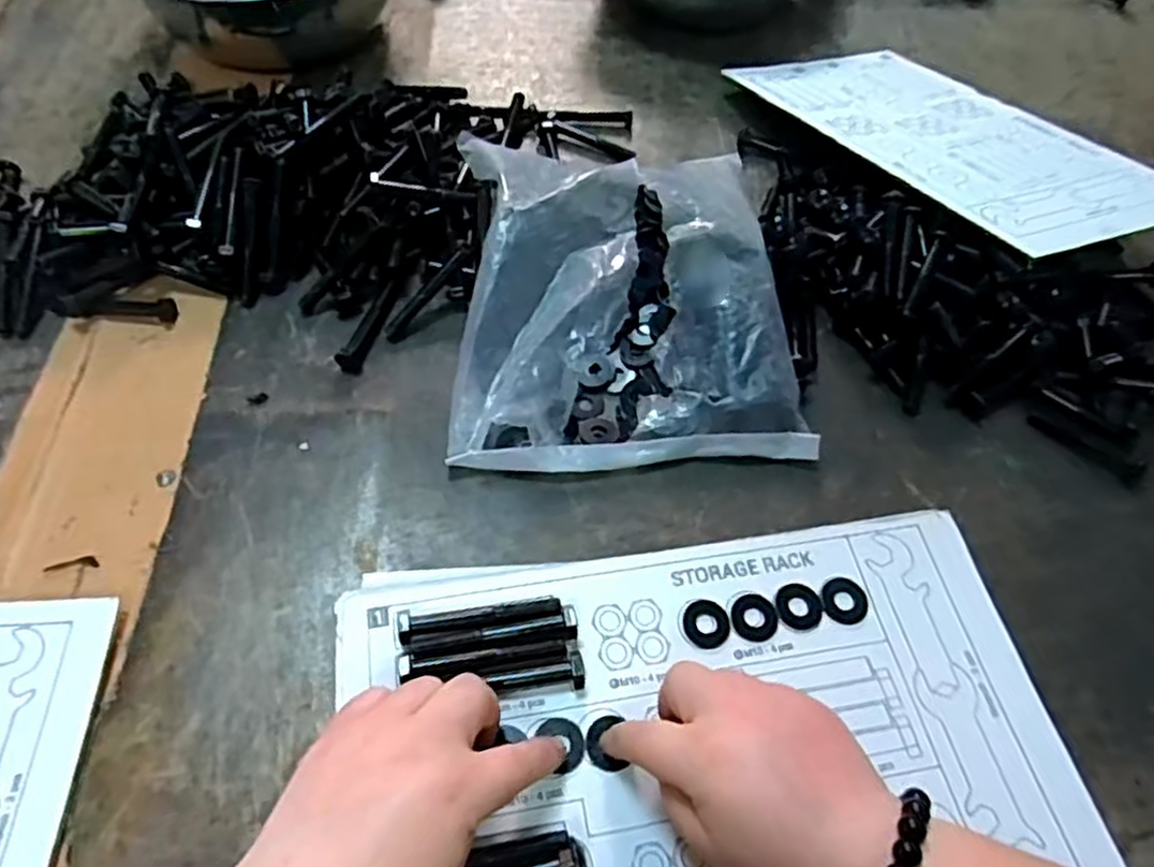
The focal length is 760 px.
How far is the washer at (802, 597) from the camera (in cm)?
39.1
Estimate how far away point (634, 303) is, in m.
0.462
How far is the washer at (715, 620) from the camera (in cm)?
38.3
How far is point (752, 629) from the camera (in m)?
0.383
